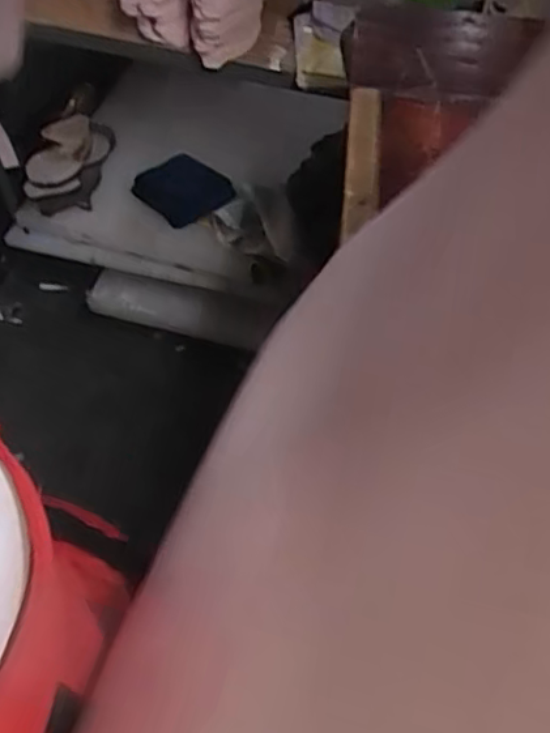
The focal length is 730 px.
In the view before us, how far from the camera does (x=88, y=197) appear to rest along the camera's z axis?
1.45 m

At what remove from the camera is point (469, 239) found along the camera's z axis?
56.2 cm

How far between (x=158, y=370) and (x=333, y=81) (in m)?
0.83

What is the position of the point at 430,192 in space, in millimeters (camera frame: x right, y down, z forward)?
(123, -138, 563)

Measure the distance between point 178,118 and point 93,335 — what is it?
54.2 cm

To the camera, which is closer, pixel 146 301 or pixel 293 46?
pixel 293 46

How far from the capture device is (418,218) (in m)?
0.57

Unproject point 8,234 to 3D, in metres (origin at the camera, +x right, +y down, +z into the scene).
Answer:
(-0.523, -0.262, 1.477)

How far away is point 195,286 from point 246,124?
438 millimetres

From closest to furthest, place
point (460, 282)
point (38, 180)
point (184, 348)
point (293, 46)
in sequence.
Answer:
point (460, 282) → point (293, 46) → point (38, 180) → point (184, 348)

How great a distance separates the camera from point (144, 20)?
1.09 m

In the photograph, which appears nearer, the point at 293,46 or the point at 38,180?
the point at 293,46

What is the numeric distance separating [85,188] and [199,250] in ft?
0.81

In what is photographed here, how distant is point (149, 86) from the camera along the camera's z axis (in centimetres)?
173.6

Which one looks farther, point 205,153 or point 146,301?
point 205,153

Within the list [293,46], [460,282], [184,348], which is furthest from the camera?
[184,348]

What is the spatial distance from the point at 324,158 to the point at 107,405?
0.84 meters

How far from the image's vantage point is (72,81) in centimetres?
169.4

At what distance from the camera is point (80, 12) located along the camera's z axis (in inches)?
44.88

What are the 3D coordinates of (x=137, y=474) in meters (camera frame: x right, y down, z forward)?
(-0.323, 0.256, 1.770)

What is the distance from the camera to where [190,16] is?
1.06 meters

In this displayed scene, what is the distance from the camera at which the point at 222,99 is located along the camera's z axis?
5.376 feet

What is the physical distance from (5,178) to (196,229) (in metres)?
0.37
